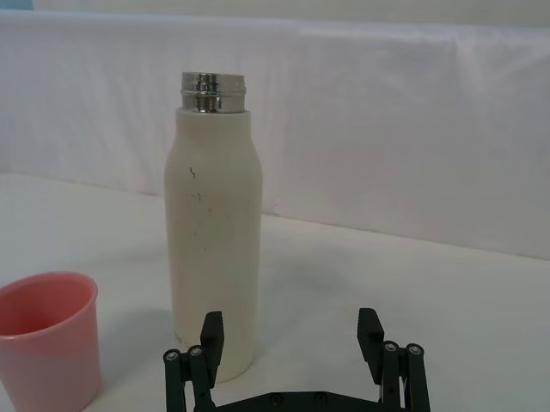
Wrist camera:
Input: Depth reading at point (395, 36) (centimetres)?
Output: The camera is 44.2 cm from point (395, 36).
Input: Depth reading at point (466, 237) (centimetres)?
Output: The camera is 50.9 cm from point (466, 237).
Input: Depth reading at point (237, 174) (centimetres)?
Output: The camera is 21.1 cm from point (237, 174).
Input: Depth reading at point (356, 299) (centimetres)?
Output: The camera is 38.3 cm from point (356, 299).
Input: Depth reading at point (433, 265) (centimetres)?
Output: The camera is 46.6 cm from point (433, 265).
